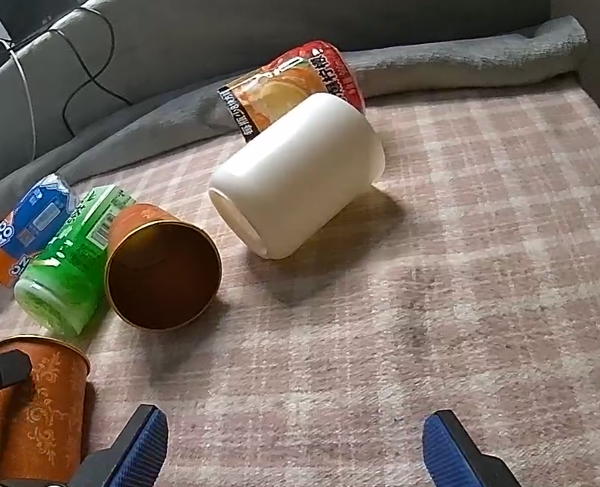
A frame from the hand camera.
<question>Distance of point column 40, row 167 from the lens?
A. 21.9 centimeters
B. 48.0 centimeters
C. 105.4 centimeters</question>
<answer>B.</answer>
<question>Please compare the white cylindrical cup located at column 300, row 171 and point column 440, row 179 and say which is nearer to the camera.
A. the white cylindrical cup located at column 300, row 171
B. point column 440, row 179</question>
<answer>A.</answer>
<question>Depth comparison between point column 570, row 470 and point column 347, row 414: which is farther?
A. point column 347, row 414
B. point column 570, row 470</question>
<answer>A.</answer>
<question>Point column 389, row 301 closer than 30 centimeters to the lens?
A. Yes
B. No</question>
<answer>A.</answer>
